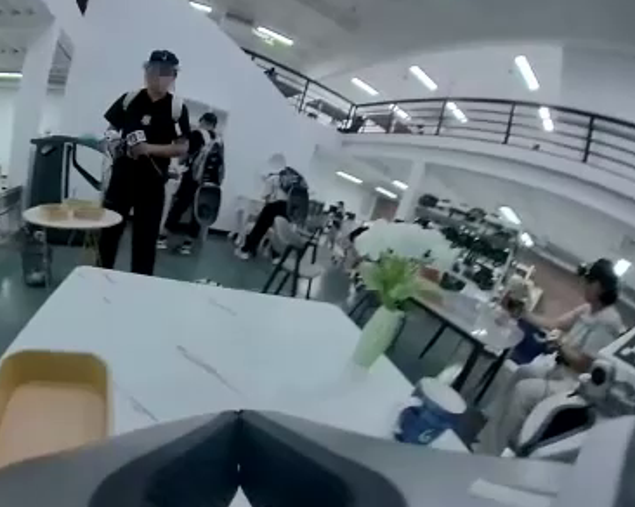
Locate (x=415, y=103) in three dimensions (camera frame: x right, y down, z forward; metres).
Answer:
(2.032, -2.928, 5.031)

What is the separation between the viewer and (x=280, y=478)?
70 millimetres

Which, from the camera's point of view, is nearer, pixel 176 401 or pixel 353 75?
pixel 176 401

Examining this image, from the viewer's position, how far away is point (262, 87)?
3.941 m

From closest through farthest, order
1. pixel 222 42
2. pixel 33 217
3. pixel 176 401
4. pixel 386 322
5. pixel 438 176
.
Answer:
1. pixel 176 401
2. pixel 386 322
3. pixel 33 217
4. pixel 222 42
5. pixel 438 176

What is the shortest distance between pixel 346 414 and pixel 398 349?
8.094 ft

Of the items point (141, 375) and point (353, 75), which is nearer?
point (141, 375)

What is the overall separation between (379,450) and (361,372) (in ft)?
1.560

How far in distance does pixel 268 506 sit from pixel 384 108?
632.9cm

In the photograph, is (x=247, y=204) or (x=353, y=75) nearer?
(x=247, y=204)

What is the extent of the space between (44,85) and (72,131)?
84.1 cm

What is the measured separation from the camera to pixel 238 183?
160.33 inches

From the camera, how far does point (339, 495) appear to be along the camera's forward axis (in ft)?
0.178

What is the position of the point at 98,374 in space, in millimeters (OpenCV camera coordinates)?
(-222, 125, 190)

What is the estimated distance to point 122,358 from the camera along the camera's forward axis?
272 millimetres

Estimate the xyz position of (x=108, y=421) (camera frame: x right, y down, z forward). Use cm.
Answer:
(-18.0, 15.2, 15.6)

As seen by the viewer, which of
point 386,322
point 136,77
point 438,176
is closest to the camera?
point 386,322

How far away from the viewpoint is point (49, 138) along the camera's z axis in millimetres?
1515

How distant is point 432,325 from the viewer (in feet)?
12.426

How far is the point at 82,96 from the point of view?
7.550ft

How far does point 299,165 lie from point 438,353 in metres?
3.655

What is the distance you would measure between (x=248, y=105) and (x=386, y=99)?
299.0 centimetres

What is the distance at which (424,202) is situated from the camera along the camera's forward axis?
16.294ft
